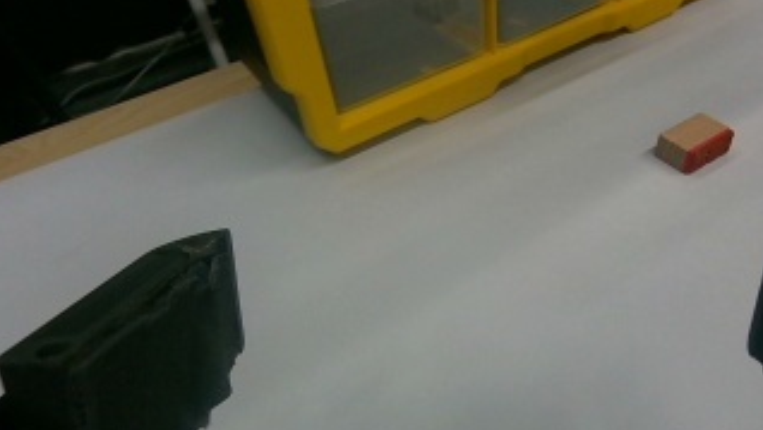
(1) Planning a pinch grasp on the block: how wide is it in cm? Digits only.
Solution: 3.8
(2) Depth to the block, please. (Unit: cm) Digits only.
Solution: 28.7
